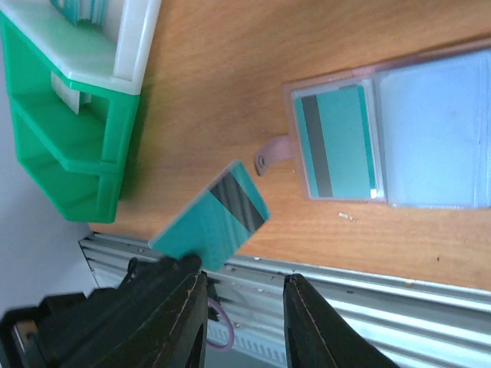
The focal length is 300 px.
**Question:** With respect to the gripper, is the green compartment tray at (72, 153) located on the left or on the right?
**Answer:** Left.

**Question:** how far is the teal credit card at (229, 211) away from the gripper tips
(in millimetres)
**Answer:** Roughly 63 mm.

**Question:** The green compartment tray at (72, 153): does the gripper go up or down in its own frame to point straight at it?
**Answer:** Down.

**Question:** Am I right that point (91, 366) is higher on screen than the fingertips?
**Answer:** No.

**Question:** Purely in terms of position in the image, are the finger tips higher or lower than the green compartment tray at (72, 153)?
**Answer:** Lower.

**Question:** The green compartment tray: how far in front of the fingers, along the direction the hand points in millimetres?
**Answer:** Roughly 276 mm.

